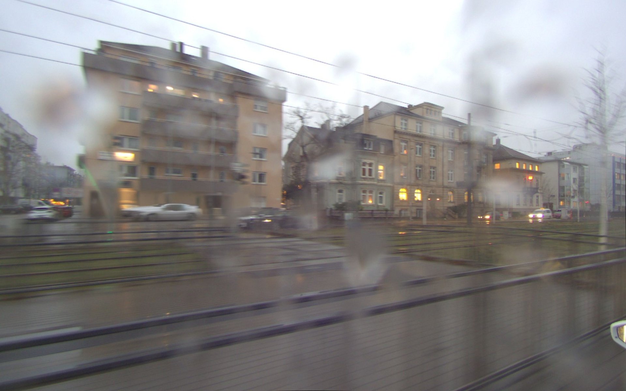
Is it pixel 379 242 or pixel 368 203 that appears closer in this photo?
pixel 379 242

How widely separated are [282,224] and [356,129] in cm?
967

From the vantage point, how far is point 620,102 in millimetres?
8116

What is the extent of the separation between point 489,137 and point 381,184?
1233 inches

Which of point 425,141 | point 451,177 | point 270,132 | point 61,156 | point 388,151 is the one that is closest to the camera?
point 61,156

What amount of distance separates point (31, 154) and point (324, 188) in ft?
102

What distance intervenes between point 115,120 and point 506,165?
2867 inches

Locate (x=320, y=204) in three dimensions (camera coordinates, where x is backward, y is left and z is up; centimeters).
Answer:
(-4522, -65, -92)

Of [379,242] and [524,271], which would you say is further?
[379,242]

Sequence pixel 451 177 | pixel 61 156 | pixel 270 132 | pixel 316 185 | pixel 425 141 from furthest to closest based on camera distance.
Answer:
pixel 451 177, pixel 425 141, pixel 316 185, pixel 270 132, pixel 61 156

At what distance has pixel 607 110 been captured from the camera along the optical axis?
8.37m

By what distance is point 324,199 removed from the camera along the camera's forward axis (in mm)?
44204

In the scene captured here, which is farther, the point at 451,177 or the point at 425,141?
the point at 451,177

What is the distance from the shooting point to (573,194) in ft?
137

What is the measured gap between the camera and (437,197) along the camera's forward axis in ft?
186

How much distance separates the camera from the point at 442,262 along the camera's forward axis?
8228 mm

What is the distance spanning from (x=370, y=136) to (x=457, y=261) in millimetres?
40215

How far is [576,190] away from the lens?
41.6 metres

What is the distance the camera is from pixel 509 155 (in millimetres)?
69771

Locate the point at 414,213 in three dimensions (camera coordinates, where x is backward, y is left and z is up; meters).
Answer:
(-53.58, -16.48, -2.46)

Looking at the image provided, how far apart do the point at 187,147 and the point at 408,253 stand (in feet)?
100

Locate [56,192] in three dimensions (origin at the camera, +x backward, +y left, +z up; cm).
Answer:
(-3009, 2423, 48)

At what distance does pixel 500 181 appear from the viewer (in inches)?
2811
